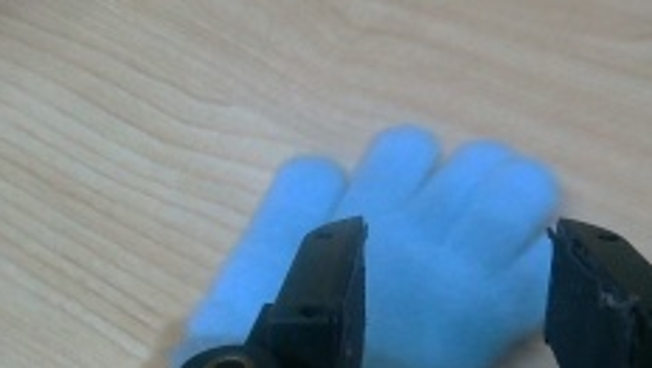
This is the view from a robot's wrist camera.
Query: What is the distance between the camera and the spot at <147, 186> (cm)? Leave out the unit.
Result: 19.2
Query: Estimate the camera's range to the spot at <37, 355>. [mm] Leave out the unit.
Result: 167
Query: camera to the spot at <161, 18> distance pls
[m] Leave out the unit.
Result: 0.232
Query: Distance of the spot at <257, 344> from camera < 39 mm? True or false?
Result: false
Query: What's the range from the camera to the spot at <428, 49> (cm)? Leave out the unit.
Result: 20.4
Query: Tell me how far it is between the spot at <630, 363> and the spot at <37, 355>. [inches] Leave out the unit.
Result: 6.0
